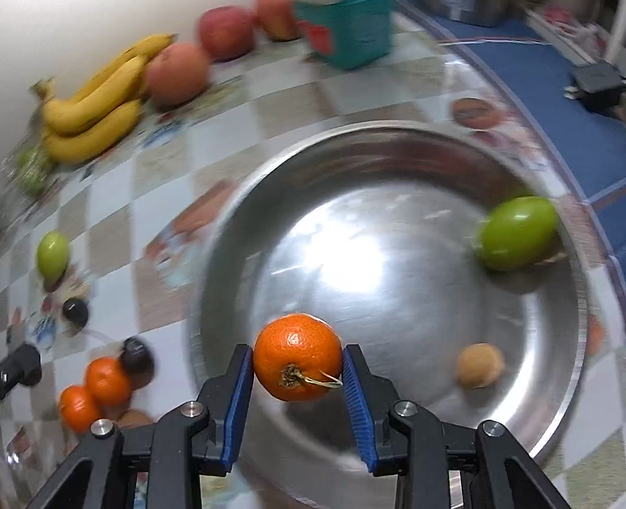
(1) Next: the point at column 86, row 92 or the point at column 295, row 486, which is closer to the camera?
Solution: The point at column 295, row 486, by the look of it.
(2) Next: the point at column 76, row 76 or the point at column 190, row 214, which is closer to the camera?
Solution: The point at column 190, row 214, by the look of it.
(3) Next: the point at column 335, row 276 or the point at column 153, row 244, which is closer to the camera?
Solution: The point at column 335, row 276, by the look of it.
